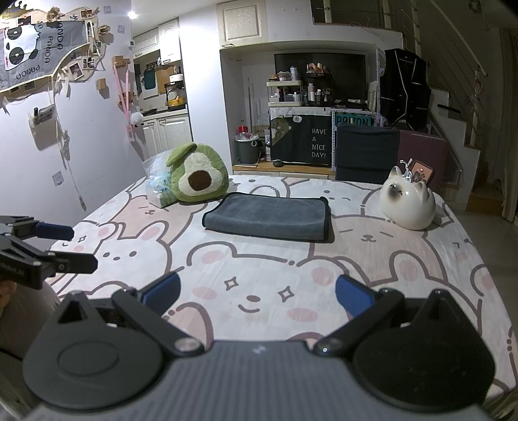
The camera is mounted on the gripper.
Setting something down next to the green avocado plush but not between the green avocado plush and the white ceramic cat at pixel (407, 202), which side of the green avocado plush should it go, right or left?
Left.
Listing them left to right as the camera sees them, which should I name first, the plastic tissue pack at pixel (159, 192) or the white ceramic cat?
The plastic tissue pack.
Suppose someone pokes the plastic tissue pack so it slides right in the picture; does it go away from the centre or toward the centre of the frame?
Toward the centre.
